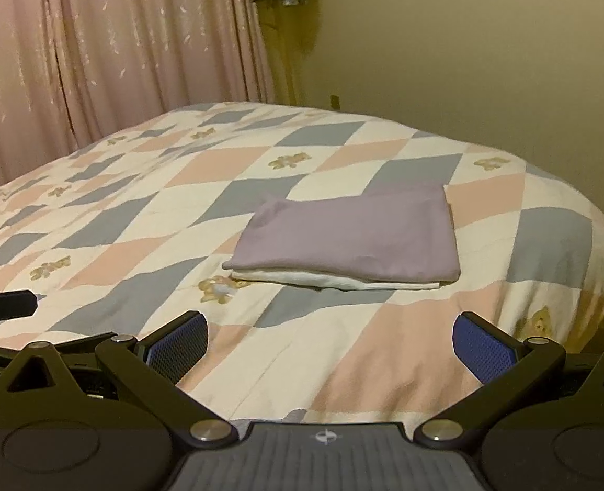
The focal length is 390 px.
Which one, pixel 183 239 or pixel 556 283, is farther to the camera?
pixel 183 239

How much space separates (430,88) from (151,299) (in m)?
1.683

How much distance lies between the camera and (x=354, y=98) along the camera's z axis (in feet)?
7.038

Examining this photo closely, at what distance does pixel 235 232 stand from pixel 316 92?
2119 mm

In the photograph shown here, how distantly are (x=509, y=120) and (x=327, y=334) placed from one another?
1495 mm

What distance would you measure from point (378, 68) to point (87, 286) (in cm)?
185.5

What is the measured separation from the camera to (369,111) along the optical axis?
2095 millimetres

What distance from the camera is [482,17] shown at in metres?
1.265

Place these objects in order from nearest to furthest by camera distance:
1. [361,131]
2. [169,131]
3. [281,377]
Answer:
1. [281,377]
2. [361,131]
3. [169,131]

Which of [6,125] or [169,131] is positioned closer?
[169,131]

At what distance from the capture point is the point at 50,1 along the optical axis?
132.2 cm

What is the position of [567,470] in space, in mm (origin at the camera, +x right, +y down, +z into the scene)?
(38, 34, 40)

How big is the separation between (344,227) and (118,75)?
1.827m

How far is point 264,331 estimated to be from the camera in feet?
1.221

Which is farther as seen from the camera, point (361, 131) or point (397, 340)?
point (361, 131)

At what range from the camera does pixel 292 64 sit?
230.3 centimetres

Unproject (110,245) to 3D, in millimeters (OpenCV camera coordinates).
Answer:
(-324, 3, 597)

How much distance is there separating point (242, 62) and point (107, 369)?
7.501ft

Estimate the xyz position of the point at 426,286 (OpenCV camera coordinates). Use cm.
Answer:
(12.9, 4.4, 38.7)

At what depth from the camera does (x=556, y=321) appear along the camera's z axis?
35.3 centimetres

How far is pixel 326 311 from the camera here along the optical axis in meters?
0.374

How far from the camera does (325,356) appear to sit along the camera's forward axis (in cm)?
31.8

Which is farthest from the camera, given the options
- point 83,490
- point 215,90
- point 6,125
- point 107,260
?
point 215,90
